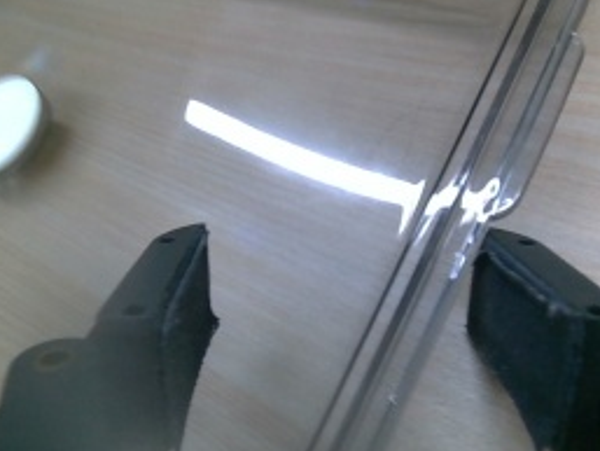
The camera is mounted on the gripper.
How far away from the viewer does the spot at (47, 288) sit? approx. 147 millimetres
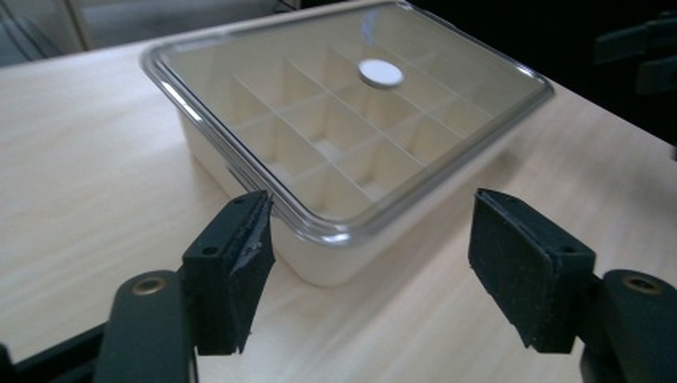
How far away from the viewer does the spot at (449, 278) sit? approx. 259 millimetres
